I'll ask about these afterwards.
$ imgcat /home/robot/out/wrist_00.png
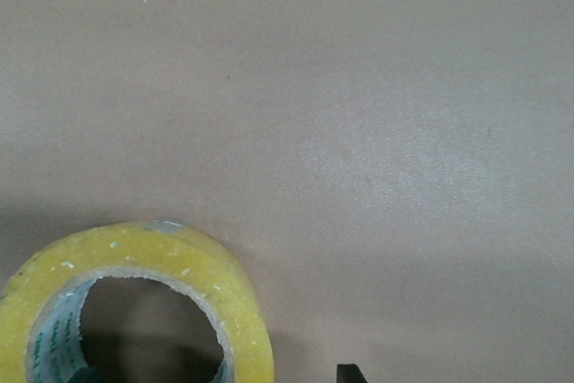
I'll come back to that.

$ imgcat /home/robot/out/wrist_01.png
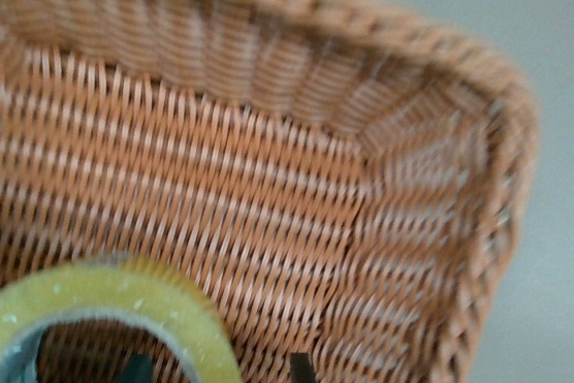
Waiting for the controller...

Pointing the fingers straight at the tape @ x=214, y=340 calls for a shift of 0.1cm left and 2.2cm up.
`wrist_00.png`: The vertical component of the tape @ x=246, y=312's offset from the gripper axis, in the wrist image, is 3.1cm up.
